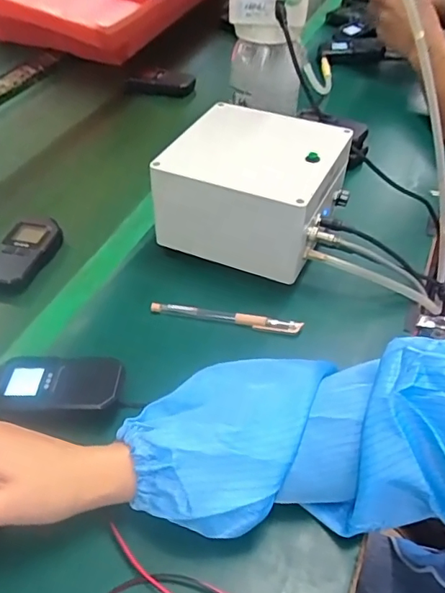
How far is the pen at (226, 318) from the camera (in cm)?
50.5
